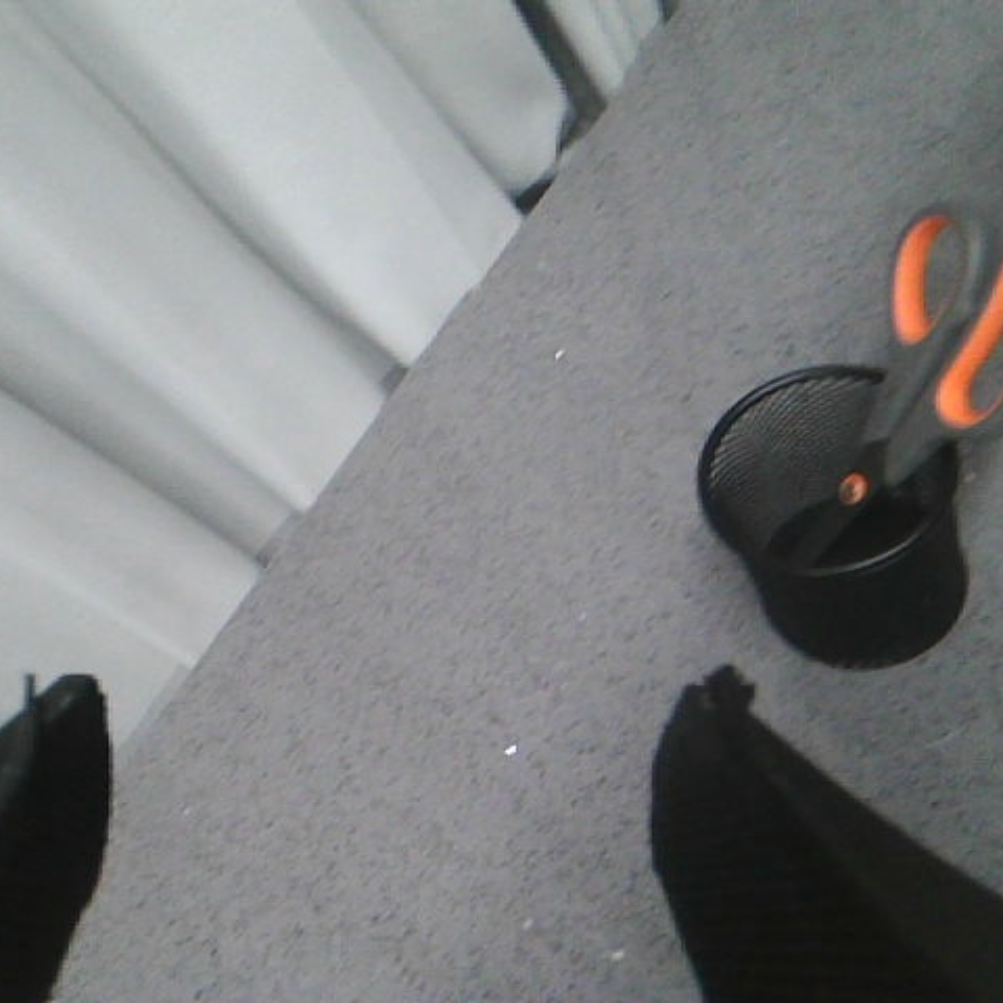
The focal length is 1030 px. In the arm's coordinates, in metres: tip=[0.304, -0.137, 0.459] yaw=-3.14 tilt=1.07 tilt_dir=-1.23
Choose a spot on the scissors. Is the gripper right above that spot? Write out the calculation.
Scissors: at (945, 339)
Going straight down, the gripper lands: below the picture
Offset right in the picture ≈ 0.091 m
Offset up in the picture ≈ 0.198 m
Picture right, in the arm's axes = (cos(yaw), sin(yaw)) = (cos(-3.14), sin(-3.14)) = (-1.000, -0.002)
Picture up, in the arm's axes = (-sin(yaw), cos(yaw)) = (0.002, -1.000)
Move = offset right · picture right + offset up · picture up = 0.091 · (-1.000, -0.002) + 0.198 · (0.002, -1.000) = (-0.091, -0.198) m
Target = tip + move = (0.304, -0.137) + (-0.091, -0.198) = (0.213, -0.335) m
Distance to move = √((-0.091)² + (-0.198)²) = 0.218 m
Lined up (within 0.02 m)? 0.218 ≥ 0.02, so no
